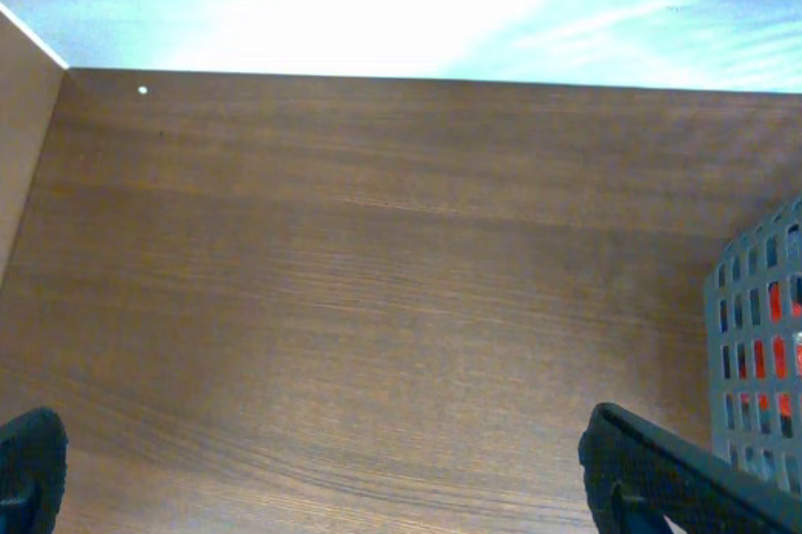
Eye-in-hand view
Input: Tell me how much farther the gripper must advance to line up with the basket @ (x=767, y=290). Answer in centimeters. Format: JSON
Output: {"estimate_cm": 23.3}
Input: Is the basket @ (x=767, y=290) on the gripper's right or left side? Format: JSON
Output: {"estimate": "right"}
